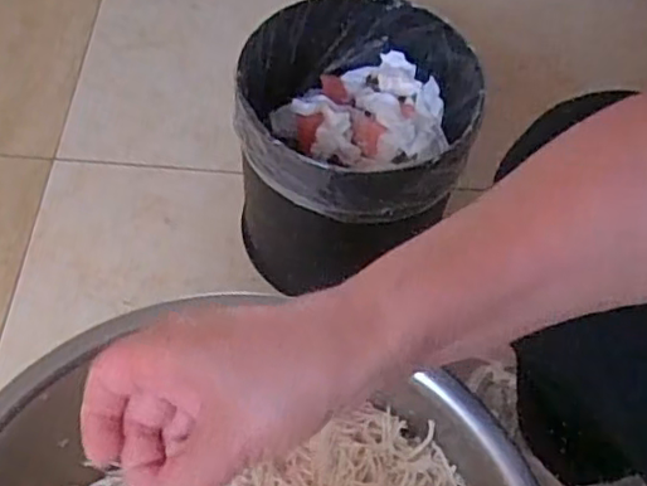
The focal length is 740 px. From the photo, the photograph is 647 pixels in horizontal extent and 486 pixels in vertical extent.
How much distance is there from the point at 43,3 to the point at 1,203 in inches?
14.05

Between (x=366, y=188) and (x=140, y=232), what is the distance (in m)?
0.34

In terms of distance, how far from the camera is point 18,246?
2.785 feet

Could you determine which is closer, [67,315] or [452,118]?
[452,118]

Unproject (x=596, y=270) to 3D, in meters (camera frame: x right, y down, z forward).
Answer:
(0.116, 0.011, 0.318)

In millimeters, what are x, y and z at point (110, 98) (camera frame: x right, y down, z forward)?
(-275, -186, 953)

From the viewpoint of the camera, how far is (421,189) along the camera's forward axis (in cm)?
65.4

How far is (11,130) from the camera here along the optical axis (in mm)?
947

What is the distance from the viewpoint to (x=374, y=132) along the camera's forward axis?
0.74m

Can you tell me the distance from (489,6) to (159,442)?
42.50 inches

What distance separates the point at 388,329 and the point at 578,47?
1.14 meters

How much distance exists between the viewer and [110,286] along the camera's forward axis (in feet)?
2.73

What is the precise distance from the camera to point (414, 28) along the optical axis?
0.74 m

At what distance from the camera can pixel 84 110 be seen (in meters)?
0.94

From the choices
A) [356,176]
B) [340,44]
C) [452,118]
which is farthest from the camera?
[340,44]

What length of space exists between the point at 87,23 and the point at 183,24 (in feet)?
0.44

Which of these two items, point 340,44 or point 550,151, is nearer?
point 550,151

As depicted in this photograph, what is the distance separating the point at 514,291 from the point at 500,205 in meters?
0.04

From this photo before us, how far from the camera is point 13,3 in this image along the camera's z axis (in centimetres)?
106.7

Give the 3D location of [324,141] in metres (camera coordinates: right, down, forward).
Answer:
(0.001, -0.096, 0.708)

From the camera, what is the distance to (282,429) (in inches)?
11.04

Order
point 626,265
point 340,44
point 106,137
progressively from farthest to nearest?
1. point 106,137
2. point 340,44
3. point 626,265

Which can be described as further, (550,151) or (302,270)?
(302,270)
